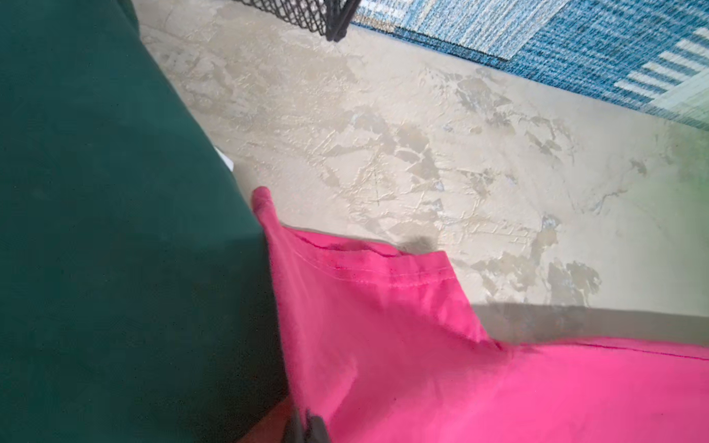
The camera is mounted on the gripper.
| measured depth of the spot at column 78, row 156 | 11.9 centimetres |
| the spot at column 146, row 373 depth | 11.5 centimetres |
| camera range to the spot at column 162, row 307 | 12.3 centimetres |
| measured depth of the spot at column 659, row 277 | 36.8 centimetres |
